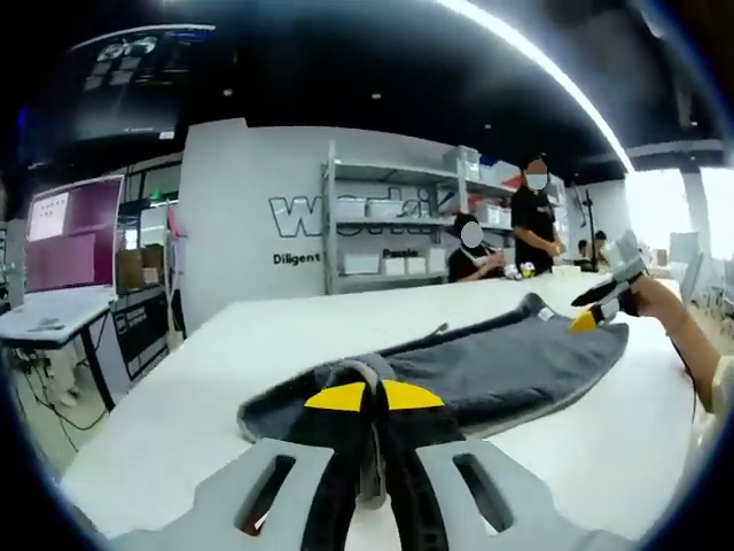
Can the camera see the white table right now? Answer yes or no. Yes
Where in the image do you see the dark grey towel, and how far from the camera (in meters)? (505, 367), 0.30 meters
